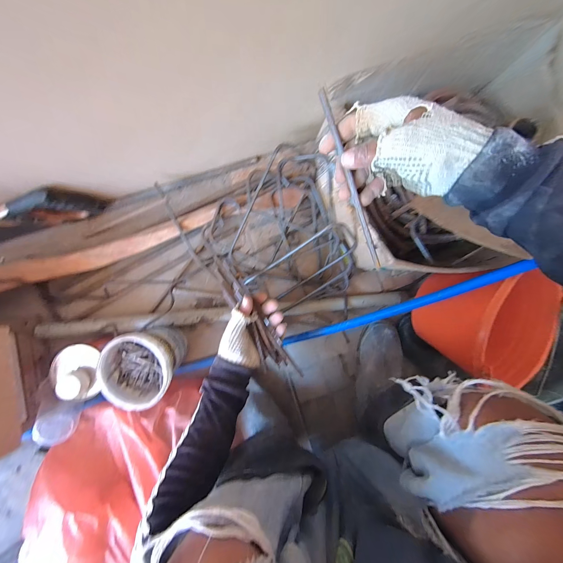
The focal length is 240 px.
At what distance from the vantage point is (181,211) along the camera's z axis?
56.0 cm

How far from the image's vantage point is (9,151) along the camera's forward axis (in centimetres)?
35.1

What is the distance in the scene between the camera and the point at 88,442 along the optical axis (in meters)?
0.470

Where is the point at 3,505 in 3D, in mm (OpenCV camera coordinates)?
(-624, 503, 544)

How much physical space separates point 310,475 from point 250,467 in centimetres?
7.1

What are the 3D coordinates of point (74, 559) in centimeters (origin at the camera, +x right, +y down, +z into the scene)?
(-33.3, 44.7, 38.9)

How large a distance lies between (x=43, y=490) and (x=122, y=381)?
214 mm

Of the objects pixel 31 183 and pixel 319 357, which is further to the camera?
pixel 319 357

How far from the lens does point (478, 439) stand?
17.8 cm

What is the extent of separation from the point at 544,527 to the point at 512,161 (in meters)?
0.247

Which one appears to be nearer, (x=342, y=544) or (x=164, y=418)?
(x=342, y=544)

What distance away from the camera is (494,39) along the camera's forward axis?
0.406 m

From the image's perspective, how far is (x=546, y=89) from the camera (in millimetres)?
421

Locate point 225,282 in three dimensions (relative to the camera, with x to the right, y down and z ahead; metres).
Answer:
(-0.099, 0.002, 0.424)

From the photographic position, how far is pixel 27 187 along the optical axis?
0.384 metres

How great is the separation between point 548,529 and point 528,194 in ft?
0.746

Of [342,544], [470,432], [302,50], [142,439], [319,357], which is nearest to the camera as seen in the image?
[470,432]

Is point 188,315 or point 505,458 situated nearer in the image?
point 505,458

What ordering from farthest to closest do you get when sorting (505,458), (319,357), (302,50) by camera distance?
1. (319,357)
2. (302,50)
3. (505,458)

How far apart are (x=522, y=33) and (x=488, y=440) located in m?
0.628

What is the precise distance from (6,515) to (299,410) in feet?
2.282

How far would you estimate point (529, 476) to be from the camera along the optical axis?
14.9 cm

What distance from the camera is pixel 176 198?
55.0cm
